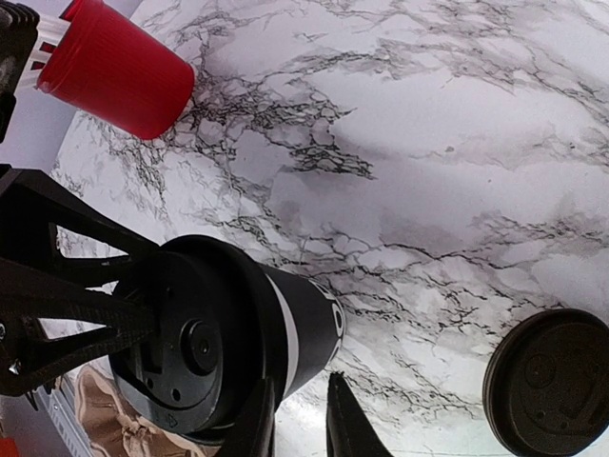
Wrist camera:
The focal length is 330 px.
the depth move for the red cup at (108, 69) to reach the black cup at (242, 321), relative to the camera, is closer
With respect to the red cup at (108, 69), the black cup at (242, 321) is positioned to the right in the frame.
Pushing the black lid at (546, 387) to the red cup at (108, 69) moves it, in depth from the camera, farther
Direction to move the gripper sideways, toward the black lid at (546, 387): right.
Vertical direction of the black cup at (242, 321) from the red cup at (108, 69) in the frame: down
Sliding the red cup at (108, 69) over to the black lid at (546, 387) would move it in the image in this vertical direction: down.
